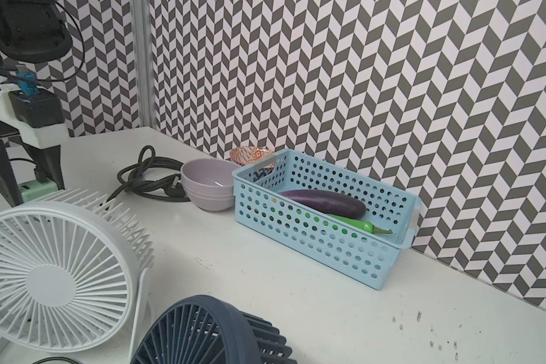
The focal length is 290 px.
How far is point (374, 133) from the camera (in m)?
0.537
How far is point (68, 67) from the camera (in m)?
0.687
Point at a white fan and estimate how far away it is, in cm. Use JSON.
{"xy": [56, 260], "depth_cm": 24.2}
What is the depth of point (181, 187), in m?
0.543
